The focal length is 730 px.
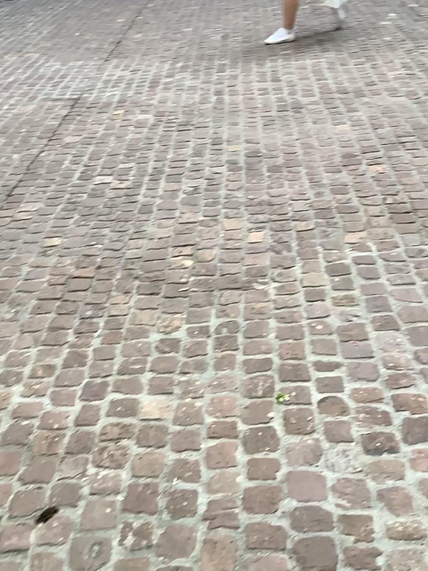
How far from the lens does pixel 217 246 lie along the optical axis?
3.14m

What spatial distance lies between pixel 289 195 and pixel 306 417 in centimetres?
163

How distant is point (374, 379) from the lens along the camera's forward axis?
226 centimetres

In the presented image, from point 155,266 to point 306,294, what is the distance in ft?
2.18

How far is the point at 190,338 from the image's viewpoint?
255 centimetres

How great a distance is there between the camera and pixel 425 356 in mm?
2338

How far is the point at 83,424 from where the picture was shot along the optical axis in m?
2.20

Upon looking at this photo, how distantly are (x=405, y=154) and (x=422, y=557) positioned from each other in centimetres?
264

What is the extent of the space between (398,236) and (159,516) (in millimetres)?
1706

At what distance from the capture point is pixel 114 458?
206 centimetres

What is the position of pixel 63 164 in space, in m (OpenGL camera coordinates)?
(-0.88, 0.71, -4.21)

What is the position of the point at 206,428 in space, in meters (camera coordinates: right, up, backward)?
(-0.02, -0.41, -2.14)

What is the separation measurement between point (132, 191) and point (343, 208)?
111cm

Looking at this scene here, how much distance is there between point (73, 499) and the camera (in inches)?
76.1

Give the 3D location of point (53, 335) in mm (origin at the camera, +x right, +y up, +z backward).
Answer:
(-585, -181, -2643)

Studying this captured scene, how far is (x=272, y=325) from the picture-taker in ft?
8.45

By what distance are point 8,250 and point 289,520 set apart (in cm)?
198

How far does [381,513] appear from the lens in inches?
71.0
